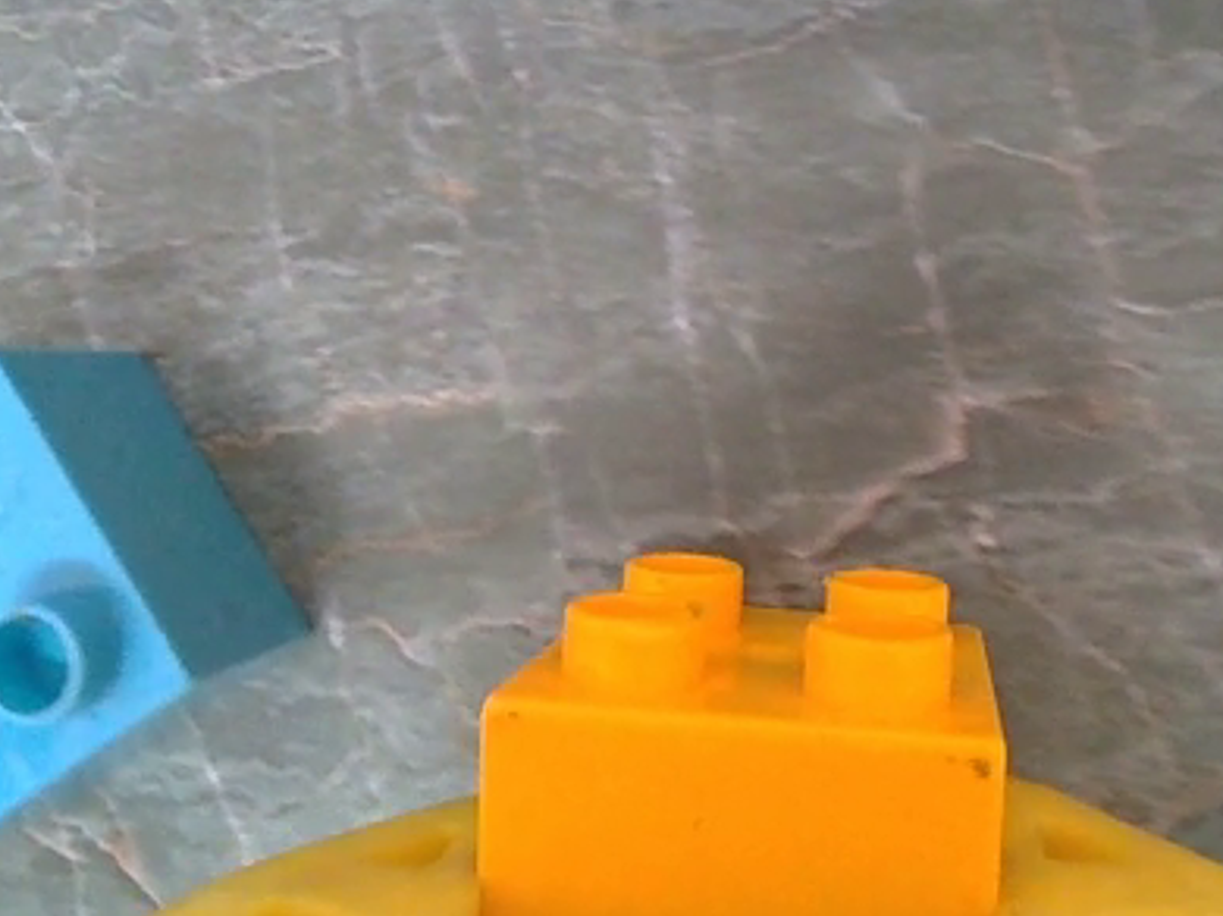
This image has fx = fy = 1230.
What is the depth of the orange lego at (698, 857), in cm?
7.1
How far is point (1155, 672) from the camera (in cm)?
10.3
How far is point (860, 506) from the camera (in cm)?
10.6
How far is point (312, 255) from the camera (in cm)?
11.3
